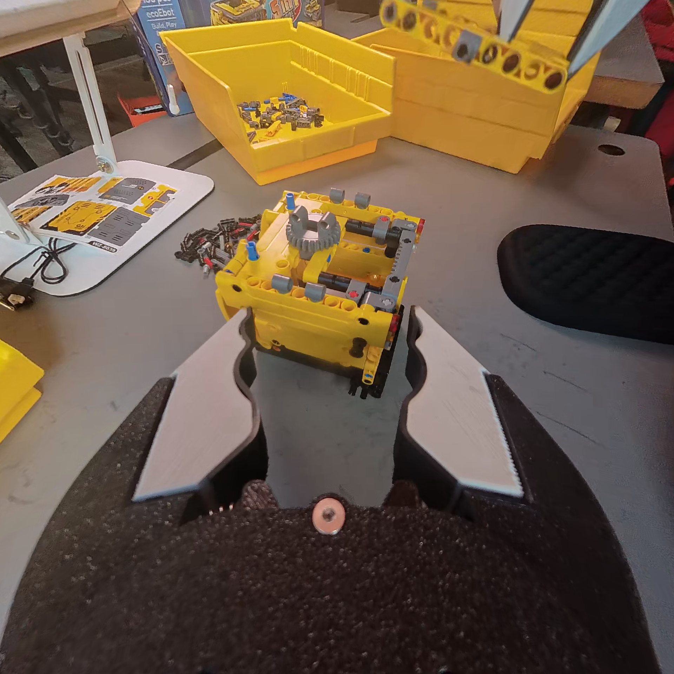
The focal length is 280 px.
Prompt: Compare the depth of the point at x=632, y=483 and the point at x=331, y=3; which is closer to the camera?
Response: The point at x=632, y=483 is closer.

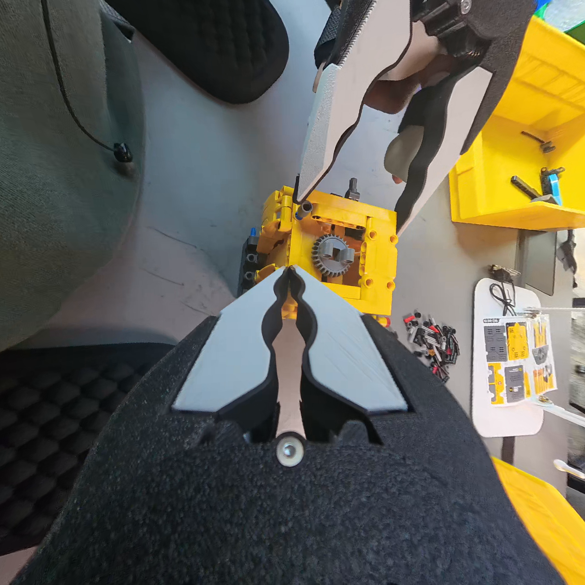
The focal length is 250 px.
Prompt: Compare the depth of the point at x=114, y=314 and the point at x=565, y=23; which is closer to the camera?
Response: The point at x=114, y=314 is closer.

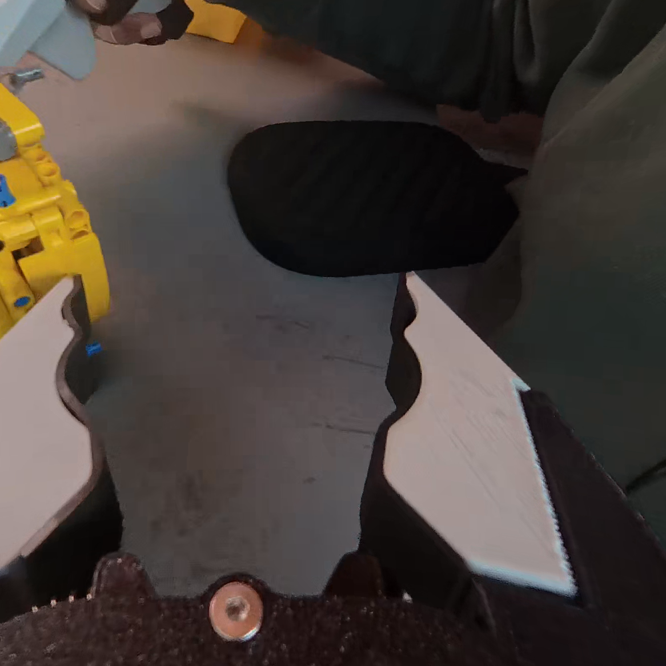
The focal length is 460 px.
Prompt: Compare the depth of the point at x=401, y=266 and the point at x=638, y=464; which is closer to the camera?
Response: The point at x=638, y=464 is closer.

